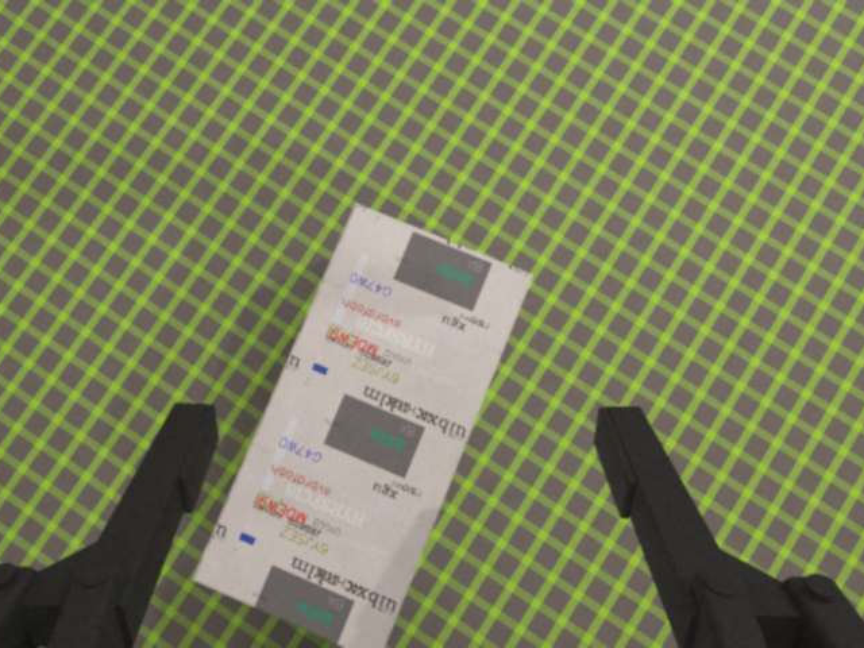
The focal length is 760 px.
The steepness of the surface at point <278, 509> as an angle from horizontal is 0°.
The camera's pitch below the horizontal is 82°.
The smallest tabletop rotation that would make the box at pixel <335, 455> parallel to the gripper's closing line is 68°.
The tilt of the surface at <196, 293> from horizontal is 0°.
